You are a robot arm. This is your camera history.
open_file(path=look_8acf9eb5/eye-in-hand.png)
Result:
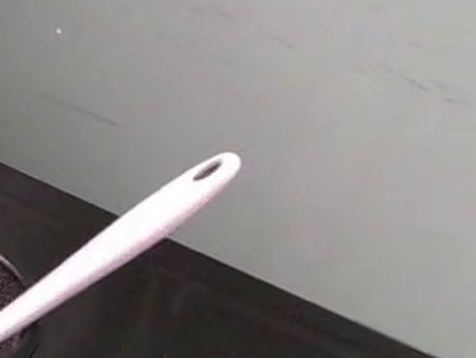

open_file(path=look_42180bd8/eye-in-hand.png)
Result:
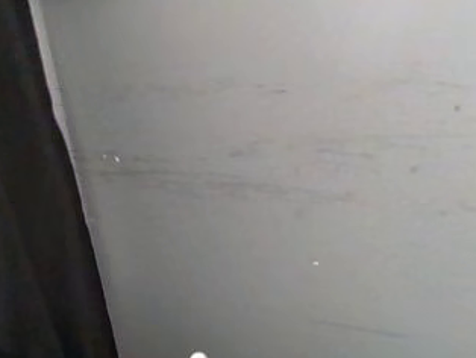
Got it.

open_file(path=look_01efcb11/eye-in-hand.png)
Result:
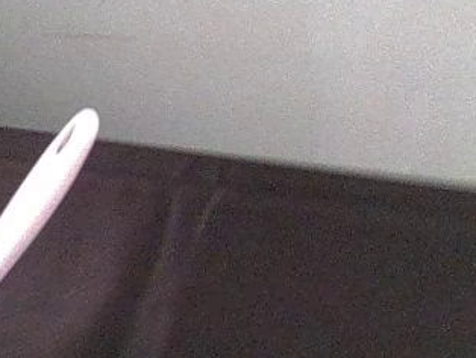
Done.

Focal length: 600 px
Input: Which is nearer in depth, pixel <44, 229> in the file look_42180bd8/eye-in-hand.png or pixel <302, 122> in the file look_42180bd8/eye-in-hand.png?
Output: Pixel <302, 122> in the file look_42180bd8/eye-in-hand.png is in front.
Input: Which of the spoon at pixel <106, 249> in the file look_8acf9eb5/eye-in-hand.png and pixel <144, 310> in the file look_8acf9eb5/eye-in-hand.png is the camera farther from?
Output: That's pixel <144, 310> in the file look_8acf9eb5/eye-in-hand.png.
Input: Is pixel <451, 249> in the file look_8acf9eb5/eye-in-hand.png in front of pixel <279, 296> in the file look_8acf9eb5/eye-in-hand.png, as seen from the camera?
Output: nope
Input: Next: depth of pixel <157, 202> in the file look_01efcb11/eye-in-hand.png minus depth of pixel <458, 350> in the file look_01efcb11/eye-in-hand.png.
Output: Around 81 millimetres deeper.
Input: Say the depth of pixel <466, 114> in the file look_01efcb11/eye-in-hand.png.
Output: The camera is 734 millimetres from pixel <466, 114> in the file look_01efcb11/eye-in-hand.png.
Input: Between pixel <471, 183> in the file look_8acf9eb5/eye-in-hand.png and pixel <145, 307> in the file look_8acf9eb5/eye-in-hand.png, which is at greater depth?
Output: The farther one is pixel <471, 183> in the file look_8acf9eb5/eye-in-hand.png.
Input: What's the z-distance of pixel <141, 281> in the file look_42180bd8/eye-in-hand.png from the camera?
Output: About 1017 millimetres.
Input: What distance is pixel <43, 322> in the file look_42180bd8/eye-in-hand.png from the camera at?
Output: It's about 1026 millimetres away.
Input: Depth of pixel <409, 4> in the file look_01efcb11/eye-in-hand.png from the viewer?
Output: I'd say 668 millimetres.
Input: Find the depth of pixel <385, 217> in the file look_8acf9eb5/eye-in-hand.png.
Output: 766 millimetres.
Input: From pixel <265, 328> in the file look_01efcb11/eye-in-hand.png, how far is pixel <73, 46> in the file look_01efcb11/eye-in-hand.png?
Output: It's about 556 millimetres.
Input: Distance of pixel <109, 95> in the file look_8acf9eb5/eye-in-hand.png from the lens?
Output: Approximately 767 millimetres.
